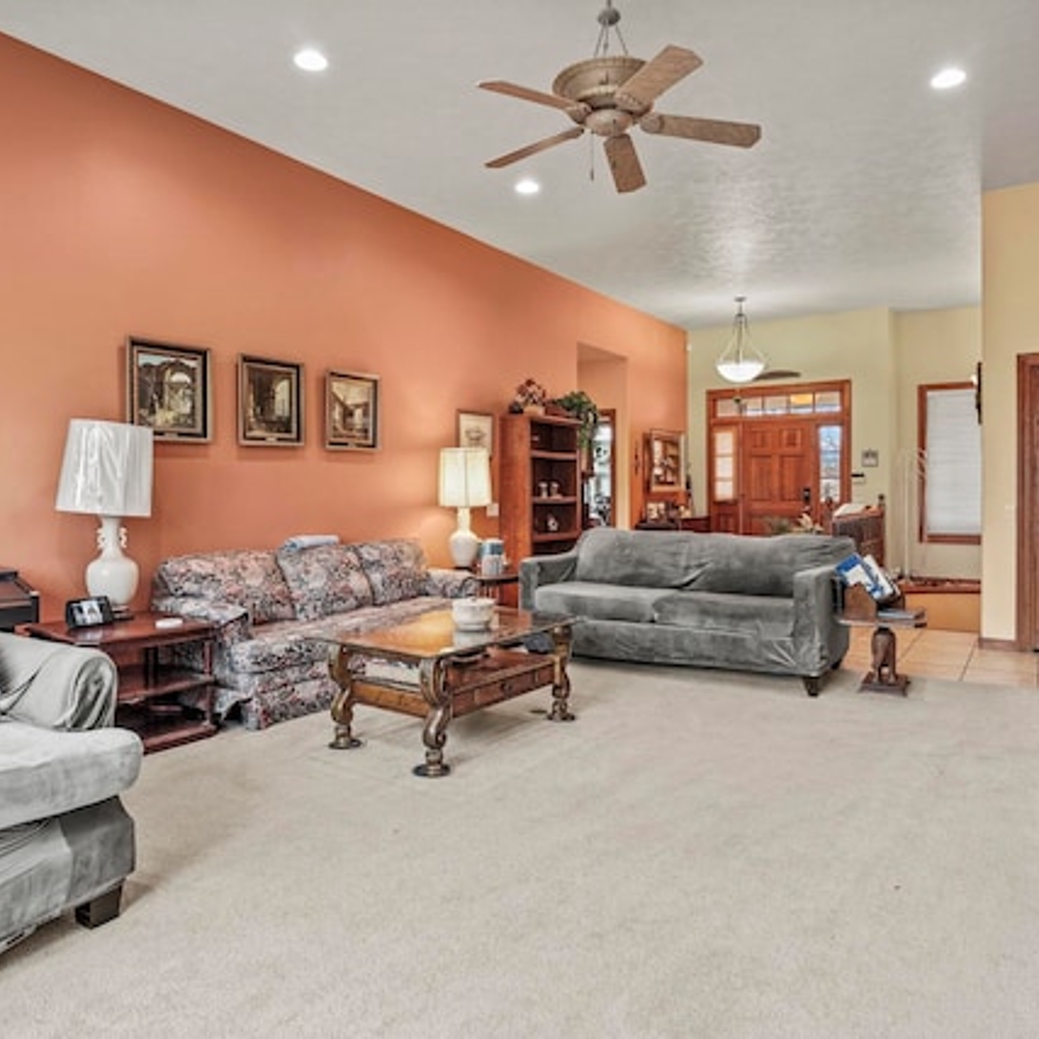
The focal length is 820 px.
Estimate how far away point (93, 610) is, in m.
3.707
